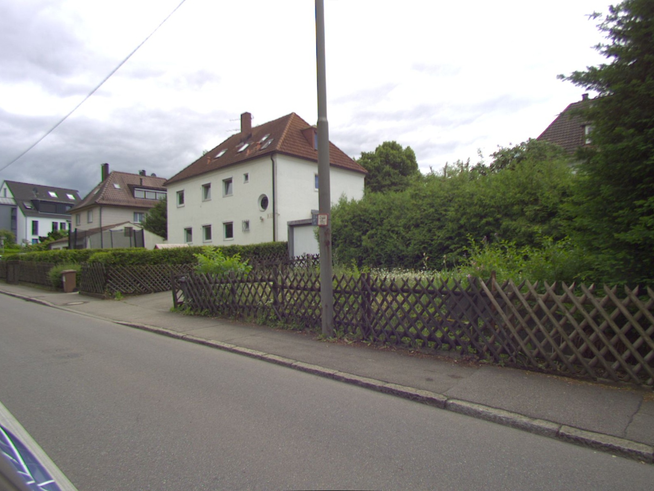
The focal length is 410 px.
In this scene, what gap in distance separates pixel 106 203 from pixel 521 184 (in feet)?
143

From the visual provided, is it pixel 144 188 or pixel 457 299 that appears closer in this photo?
pixel 457 299

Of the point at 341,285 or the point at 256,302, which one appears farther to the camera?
the point at 256,302

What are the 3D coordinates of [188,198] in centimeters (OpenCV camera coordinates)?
(-1020, -336, 3040)

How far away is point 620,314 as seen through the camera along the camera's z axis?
4689mm

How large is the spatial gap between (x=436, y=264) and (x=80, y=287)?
15.5 metres

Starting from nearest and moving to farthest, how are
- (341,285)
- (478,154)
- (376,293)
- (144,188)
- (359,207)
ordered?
(376,293), (341,285), (359,207), (478,154), (144,188)

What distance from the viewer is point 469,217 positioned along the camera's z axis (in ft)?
31.6

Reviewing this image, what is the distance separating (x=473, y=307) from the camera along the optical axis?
20.3ft

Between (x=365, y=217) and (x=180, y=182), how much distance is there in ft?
76.1

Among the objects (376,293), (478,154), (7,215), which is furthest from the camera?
(7,215)

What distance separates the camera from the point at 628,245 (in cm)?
466

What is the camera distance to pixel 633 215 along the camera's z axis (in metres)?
4.49

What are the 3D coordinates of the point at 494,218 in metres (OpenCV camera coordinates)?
(3.85, -0.60, 9.26)

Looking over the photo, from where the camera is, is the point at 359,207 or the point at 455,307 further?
the point at 359,207

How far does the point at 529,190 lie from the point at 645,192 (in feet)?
14.0

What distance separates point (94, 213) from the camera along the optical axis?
43.3 meters

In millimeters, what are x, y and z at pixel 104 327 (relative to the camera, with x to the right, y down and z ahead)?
(-4894, 1758, 9104)

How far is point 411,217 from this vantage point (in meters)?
10.8

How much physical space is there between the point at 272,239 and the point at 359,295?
17.6 meters

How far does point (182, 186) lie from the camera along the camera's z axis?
102 ft

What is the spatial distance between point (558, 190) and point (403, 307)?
441 centimetres

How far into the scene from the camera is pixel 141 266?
50.6 feet
